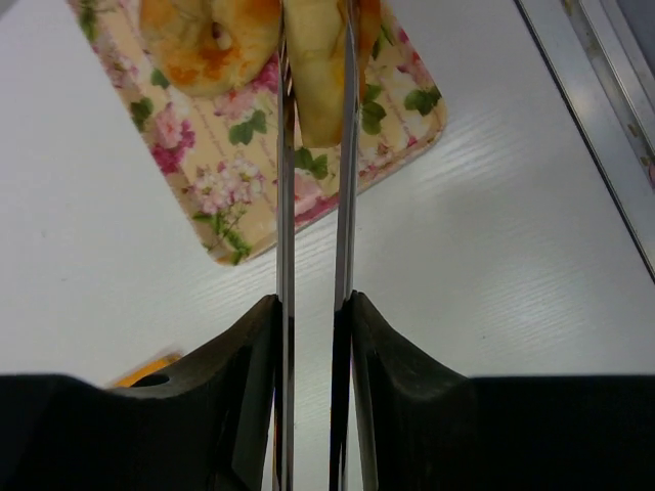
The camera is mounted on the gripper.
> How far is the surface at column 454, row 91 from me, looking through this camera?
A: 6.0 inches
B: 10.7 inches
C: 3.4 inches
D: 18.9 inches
B
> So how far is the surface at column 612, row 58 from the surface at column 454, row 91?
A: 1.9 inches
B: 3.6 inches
B
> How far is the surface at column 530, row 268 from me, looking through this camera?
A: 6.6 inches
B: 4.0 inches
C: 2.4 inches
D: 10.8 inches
D
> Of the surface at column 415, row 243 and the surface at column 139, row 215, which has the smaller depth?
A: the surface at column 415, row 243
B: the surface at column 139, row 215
A
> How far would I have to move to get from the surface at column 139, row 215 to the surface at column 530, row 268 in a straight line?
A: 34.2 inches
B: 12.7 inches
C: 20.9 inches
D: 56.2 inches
B
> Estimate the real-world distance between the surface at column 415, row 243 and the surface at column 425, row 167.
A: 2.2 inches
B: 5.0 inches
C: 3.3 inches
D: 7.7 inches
A
